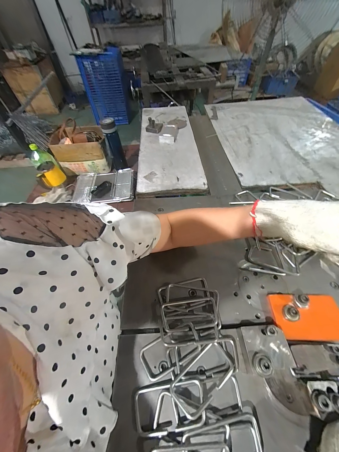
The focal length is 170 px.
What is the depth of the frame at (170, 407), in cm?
25.7
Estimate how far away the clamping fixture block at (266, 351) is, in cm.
28.4
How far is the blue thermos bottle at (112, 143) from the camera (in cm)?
91.9
